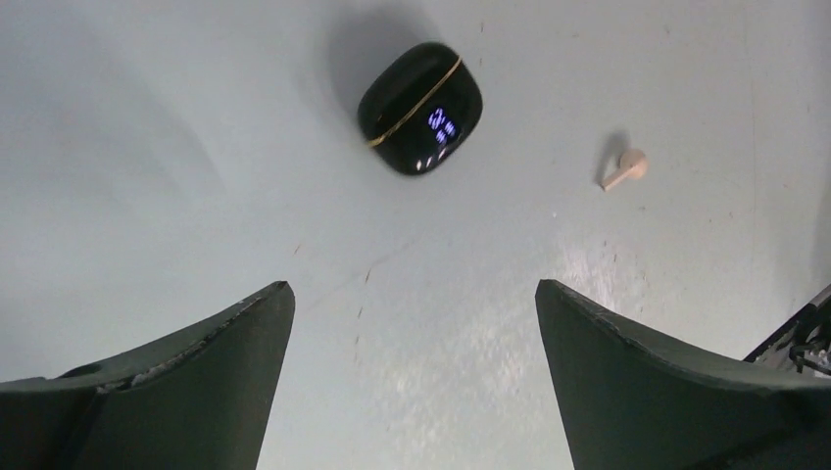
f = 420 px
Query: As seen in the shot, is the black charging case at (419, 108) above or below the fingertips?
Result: above
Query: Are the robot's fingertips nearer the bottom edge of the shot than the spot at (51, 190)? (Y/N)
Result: Y
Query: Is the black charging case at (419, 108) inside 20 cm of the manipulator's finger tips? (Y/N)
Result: Y
